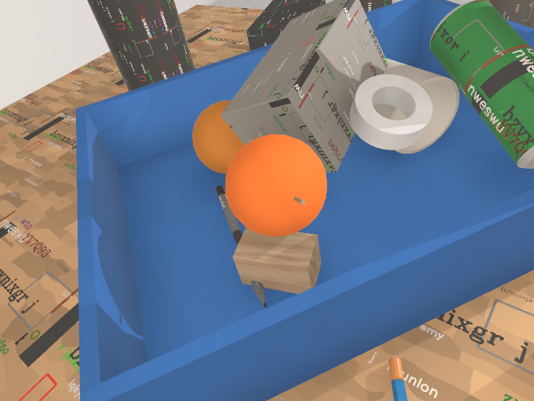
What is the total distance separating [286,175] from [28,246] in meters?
0.274

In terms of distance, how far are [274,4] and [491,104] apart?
1.181 feet

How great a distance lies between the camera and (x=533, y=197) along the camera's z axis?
0.668 ft

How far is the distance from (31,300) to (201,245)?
143 mm

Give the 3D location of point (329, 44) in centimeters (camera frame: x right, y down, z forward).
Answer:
(4.5, -11.4, 28.2)

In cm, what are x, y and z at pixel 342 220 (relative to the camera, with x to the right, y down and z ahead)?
(6.1, 1.6, 31.1)

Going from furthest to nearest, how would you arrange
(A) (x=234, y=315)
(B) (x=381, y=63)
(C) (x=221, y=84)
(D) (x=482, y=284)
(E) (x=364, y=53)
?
(C) (x=221, y=84)
(B) (x=381, y=63)
(E) (x=364, y=53)
(A) (x=234, y=315)
(D) (x=482, y=284)

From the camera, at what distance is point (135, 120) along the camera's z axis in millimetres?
397

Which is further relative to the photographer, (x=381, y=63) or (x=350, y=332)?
(x=381, y=63)

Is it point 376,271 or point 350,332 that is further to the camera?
point 350,332

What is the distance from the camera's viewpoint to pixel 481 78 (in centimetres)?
28.6

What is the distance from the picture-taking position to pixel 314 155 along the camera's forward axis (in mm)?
242

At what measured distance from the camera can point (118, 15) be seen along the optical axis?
395 mm

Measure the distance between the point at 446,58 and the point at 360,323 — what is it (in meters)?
0.230

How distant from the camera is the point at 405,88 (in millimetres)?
288

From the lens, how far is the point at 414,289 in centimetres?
20.8

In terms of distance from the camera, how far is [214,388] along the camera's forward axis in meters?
0.193
